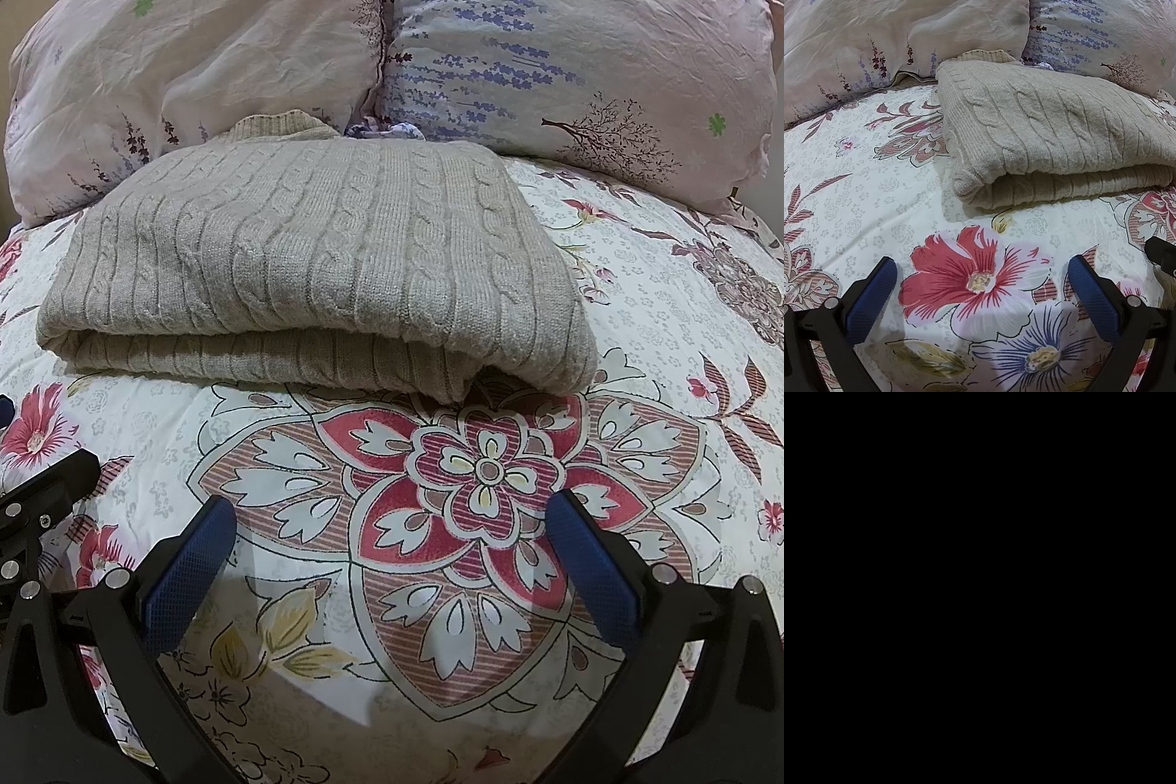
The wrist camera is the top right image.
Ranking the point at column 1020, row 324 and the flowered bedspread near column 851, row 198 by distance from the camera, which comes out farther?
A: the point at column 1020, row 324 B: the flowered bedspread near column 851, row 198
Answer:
B
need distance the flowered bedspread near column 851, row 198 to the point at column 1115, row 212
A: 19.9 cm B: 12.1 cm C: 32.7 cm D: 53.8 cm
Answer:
A
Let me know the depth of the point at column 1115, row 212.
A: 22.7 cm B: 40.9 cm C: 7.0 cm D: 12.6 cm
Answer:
D
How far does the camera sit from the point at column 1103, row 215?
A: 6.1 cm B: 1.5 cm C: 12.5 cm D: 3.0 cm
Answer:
C
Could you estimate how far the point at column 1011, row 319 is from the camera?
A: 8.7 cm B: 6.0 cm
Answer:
A
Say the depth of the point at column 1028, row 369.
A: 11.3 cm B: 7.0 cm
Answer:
B
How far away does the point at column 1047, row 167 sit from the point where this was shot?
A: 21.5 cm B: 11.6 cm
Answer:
B
